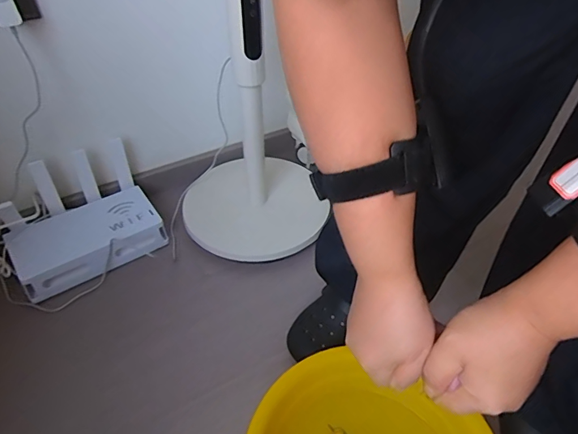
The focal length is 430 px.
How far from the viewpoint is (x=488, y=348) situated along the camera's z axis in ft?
0.913

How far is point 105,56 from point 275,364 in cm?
59.1

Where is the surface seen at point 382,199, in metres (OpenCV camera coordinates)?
(0.061, -0.011, 0.275)

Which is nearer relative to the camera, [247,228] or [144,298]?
[144,298]

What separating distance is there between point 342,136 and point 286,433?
425 millimetres

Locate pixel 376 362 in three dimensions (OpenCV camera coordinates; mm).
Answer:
(65, 107, 314)

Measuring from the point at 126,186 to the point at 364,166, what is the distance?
73.3cm

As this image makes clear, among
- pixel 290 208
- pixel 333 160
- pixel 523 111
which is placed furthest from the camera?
pixel 290 208

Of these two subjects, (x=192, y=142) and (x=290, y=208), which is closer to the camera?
(x=290, y=208)

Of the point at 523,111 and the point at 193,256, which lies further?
the point at 193,256

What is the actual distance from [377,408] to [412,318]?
0.328 metres

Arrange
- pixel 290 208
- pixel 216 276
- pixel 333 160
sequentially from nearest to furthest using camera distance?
1. pixel 333 160
2. pixel 216 276
3. pixel 290 208

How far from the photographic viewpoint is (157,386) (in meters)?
0.637

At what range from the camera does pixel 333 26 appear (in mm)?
247

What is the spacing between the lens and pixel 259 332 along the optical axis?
0.695 meters

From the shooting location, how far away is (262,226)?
836mm

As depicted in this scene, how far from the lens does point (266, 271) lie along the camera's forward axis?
30.35 inches

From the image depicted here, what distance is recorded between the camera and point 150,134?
869 mm

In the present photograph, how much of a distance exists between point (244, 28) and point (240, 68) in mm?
71

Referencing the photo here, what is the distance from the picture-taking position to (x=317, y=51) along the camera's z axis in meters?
0.250

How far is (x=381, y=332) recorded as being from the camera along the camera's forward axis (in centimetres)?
30.7

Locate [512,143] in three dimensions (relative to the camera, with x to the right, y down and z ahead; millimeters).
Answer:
(246, -81, 462)

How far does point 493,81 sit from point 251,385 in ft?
1.679
